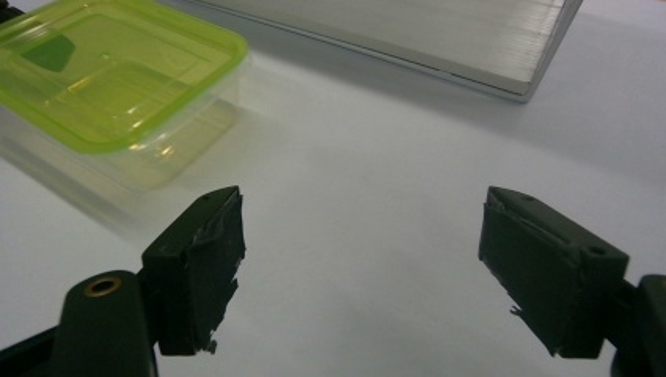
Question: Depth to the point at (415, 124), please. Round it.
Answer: 22 cm

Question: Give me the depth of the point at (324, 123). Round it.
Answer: 23 cm

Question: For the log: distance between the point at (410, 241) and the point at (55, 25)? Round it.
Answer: 27 cm

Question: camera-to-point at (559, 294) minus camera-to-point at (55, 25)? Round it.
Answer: -16 cm

